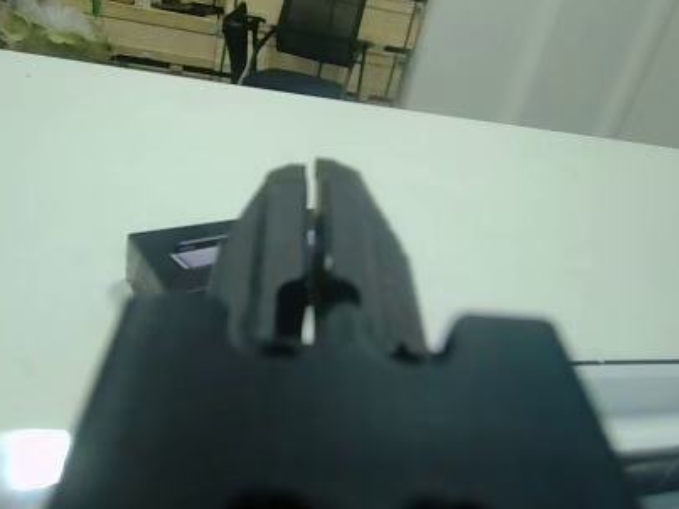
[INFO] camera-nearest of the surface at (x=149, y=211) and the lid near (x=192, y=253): The lid near (x=192, y=253)
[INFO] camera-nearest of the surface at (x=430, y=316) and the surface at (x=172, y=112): The surface at (x=430, y=316)
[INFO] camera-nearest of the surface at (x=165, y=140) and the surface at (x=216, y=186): The surface at (x=216, y=186)
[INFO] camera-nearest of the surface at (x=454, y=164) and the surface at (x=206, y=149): The surface at (x=206, y=149)
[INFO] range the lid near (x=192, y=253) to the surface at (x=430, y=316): 0.124m
